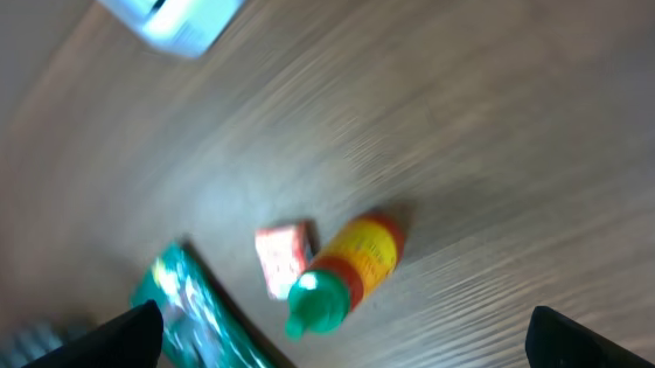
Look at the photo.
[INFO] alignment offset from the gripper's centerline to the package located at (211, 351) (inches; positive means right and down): [-6.5, 12.1]
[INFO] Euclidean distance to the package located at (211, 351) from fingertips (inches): 17.2
